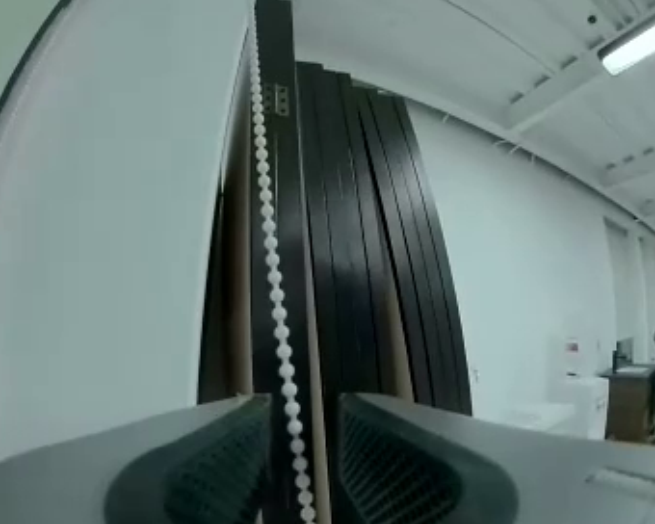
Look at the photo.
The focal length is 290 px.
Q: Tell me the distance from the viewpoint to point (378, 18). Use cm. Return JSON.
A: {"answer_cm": 133.6}
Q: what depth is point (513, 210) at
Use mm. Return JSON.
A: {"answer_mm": 2073}
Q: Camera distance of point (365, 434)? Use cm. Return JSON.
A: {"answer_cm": 9.5}
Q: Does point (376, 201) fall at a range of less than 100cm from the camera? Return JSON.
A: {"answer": true}
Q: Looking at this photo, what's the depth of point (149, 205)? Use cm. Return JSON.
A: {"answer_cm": 23.2}
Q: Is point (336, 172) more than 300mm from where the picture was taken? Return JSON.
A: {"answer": true}
